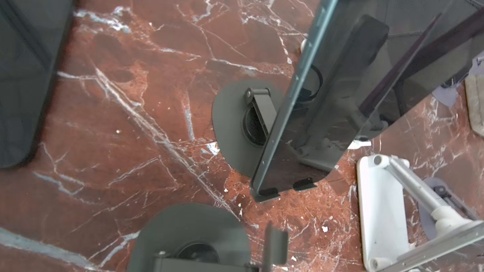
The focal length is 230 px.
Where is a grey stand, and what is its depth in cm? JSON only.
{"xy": [249, 101], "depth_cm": 19.4}
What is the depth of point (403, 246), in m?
0.245
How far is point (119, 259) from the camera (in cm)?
14.2
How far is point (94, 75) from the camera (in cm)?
15.3
